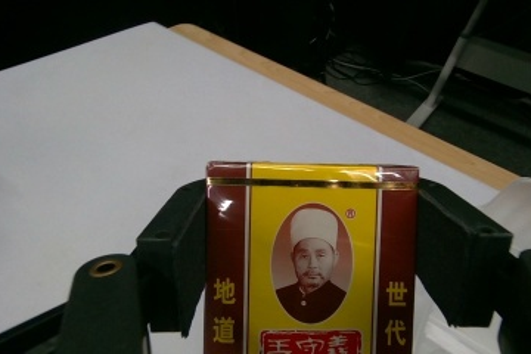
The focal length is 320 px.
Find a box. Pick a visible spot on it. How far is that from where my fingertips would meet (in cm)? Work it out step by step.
Where the fingertips would meet: pixel (306, 195), depth ~ 11.2 cm
Box: pixel (310, 232), depth ~ 7.7 cm
Forward = object depth - fingertip depth = 7.7 - 11.2 = -3.5 cm
Right of the fingertips ~ -0.2 cm
Down from the fingertips ~ 0.7 cm
Distance = sqrt(forward**2 + right**2 + down**2) = sqrt((-3.5)**2 + (-0.2)**2 + 0.7**2) = 3.6 cm
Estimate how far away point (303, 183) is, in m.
0.077
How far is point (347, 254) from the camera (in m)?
0.078
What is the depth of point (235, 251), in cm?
7.7
